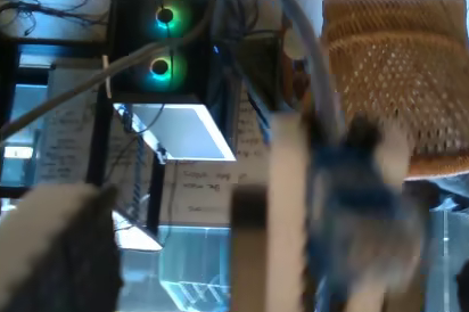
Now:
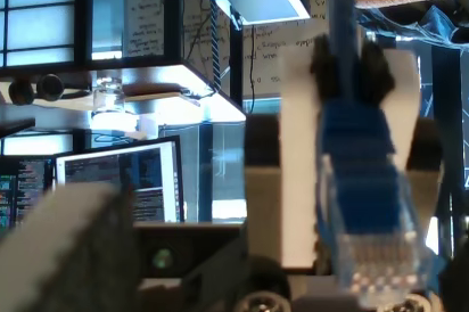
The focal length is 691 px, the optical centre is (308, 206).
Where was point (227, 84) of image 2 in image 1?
[144, 210]
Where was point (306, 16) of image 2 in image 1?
[231, 158]
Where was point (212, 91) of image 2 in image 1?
[128, 225]
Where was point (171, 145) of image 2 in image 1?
hidden
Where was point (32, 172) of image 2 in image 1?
out of view
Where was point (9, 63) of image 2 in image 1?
out of view
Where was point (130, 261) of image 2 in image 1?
on the gripper
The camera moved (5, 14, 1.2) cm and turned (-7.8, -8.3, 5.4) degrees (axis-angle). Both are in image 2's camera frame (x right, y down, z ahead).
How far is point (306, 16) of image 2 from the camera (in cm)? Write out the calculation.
Same point in image 1: (231, 158)
Lens distortion: small
Corrected for the turn = (231, 158) rotated by (7.8, 8.3, -5.4) degrees = (322, 65)
Shift in y = 65 − 16 = 49 px
Pixels from centre = 65 − 206 = -141 px
Depth = (focal length × move down − pixels from centre × move ahead) / shift = (691 × 14 − (-141) × 1.2) / 49 = (9674 − (-169.2)) / 49 = 9843.2 / 49 = 200.9 cm
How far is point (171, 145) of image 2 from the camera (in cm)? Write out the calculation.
Same point in image 1: hidden, so can't triangulate
Estimated depth ≈ 204.9 cm
